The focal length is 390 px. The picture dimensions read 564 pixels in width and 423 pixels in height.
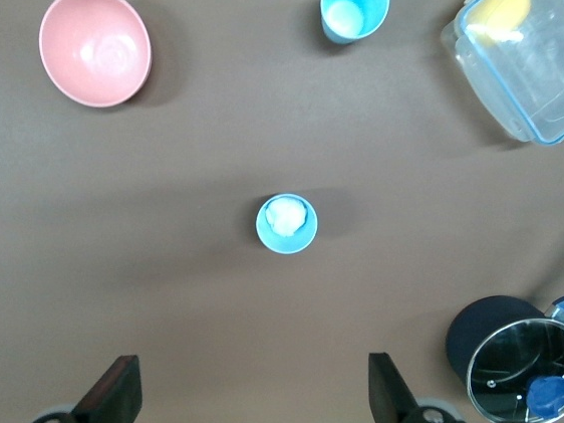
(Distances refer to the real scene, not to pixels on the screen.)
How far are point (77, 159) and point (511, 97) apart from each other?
57.6cm

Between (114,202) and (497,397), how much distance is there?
63.6 cm

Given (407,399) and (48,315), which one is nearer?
(407,399)

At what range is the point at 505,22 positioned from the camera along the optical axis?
462mm

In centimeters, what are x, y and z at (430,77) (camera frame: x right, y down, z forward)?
(20.1, -18.1, 52.8)

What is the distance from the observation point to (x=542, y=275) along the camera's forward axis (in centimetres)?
59.0

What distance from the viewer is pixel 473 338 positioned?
1.795ft

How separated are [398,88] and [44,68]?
0.48 meters

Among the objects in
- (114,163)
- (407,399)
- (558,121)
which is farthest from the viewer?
(114,163)

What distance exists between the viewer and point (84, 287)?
23.48 inches

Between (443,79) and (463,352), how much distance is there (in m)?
0.39

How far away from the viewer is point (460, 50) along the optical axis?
1.567 ft

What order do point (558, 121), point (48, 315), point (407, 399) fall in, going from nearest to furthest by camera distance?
point (407, 399), point (558, 121), point (48, 315)

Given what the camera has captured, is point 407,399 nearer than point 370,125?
Yes

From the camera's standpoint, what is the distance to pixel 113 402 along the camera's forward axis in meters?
0.12

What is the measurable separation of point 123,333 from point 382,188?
46.1 cm

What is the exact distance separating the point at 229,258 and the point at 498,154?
0.42 m

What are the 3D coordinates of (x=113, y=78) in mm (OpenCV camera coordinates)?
(-226, -178, 522)

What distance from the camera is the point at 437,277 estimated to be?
23.27 inches

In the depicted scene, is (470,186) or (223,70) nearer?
(223,70)

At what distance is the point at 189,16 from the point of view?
1.680 ft

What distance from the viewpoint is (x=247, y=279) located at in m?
0.59

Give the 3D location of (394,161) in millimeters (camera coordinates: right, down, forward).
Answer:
(160, -71, 553)
